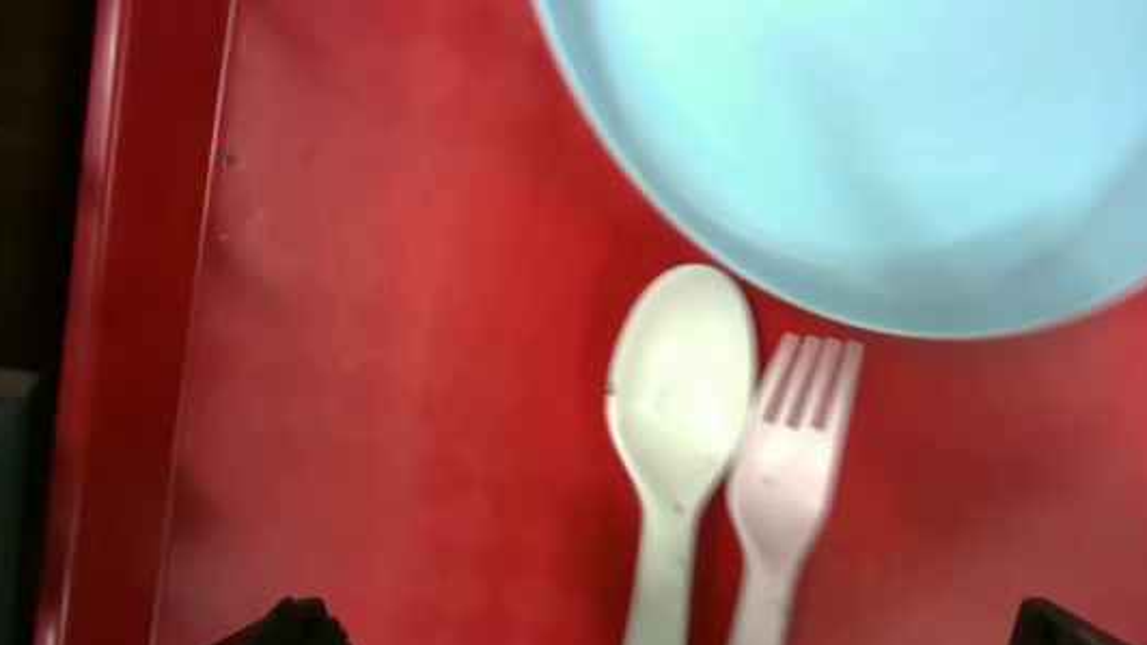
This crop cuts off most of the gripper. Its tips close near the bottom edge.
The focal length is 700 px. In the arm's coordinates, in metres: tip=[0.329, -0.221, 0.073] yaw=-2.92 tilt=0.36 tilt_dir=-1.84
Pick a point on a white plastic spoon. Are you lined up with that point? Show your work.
White plastic spoon: at (678, 400)
Where the gripper would land: (620, 486)
Gap right in the picture ≈ 0.013 m
Gap up in the picture ≈ 0.022 m
Picture right, in the arm's axes = (cos(yaw), sin(yaw)) = (cos(-2.92), sin(-2.92)) = (-0.976, -0.220)
Picture up, in the arm's axes = (-sin(yaw), cos(yaw)) = (0.220, -0.976)
Move = gap right × picture right + gap up × picture up = 0.013 × (-0.976, -0.220) + 0.022 × (0.220, -0.976) = (-0.008, -0.024) m
Target = tip + move = (0.329, -0.221) + (-0.008, -0.024) = (0.321, -0.245) m
Length of the move = √((-0.008)² + (-0.024)²) = 0.025 m
Lined up (within 0.02 m)? 0.025 ≥ 0.02, so no
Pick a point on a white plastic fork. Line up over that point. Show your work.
White plastic fork: at (796, 432)
Where the gripper would land: (620, 486)
Gap right in the picture ≈ 0.042 m
Gap up in the picture ≈ 0.013 m
Picture right, in the arm's axes = (cos(yaw), sin(yaw)) = (cos(-2.92), sin(-2.92)) = (-0.976, -0.220)
Picture up, in the arm's axes = (-sin(yaw), cos(yaw)) = (0.220, -0.976)
Move = gap right × picture right + gap up × picture up = 0.042 × (-0.976, -0.220) + 0.013 × (0.220, -0.976) = (-0.038, -0.022) m
Target = tip + move = (0.329, -0.221) + (-0.038, -0.022) = (0.291, -0.243) m
Length of the move = √((-0.038)² + (-0.022)²) = 0.044 m
Lined up before the move (within 0.02 m)? 0.044 ≥ 0.02, so no
